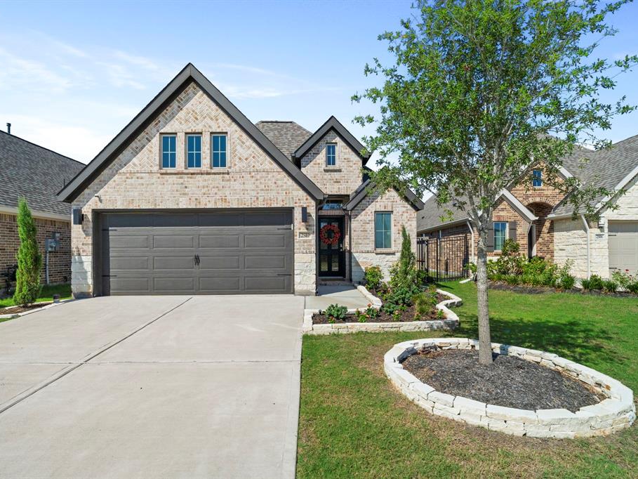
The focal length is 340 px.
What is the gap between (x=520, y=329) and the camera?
24.5ft

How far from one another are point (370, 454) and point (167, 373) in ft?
10.5

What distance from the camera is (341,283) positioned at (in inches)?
574

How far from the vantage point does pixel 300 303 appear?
993 cm

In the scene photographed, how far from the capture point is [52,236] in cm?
1457

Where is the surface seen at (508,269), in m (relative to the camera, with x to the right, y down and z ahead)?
(8.27, 1.31, 15.25)

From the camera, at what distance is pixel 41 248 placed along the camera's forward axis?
13941 mm

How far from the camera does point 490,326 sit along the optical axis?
7.90 meters

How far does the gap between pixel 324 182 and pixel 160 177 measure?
8097mm

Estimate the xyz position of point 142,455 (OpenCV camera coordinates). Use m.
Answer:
(-1.60, 1.95, 3.06)

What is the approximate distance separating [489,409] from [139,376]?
4.45m

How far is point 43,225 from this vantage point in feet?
46.9

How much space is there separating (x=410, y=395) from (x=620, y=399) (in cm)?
219

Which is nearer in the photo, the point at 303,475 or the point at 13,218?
the point at 303,475

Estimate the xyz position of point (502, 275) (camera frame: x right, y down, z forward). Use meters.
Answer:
(7.71, 1.53, 14.70)

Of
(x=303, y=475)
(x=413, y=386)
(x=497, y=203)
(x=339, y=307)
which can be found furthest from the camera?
(x=339, y=307)

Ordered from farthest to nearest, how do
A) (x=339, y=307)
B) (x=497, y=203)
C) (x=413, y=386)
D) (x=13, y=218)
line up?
(x=13, y=218) → (x=339, y=307) → (x=497, y=203) → (x=413, y=386)

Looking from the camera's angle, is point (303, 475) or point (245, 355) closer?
point (303, 475)

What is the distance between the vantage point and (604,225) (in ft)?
45.5

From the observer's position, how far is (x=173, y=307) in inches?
370

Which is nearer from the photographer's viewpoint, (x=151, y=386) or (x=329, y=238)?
(x=151, y=386)

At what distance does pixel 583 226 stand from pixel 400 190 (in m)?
13.0

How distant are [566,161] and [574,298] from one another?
32.7 feet
